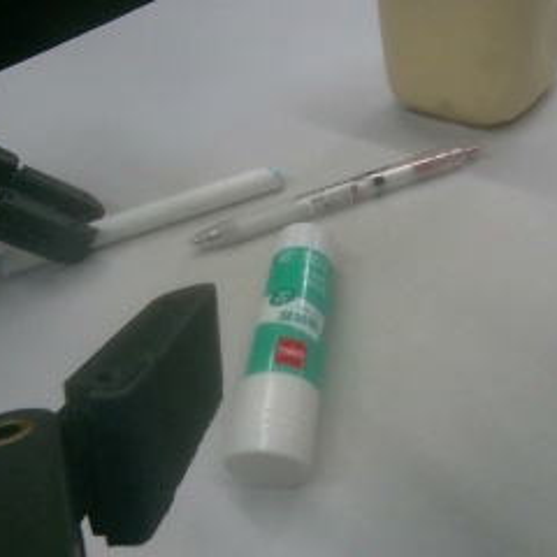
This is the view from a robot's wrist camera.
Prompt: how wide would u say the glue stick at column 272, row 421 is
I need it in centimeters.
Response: 2.4

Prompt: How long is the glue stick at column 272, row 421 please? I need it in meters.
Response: 0.097

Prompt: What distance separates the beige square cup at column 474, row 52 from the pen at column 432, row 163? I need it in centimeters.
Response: 5.5

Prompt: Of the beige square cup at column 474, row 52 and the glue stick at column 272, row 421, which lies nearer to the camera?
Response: glue stick

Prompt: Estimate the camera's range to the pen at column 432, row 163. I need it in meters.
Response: 0.244

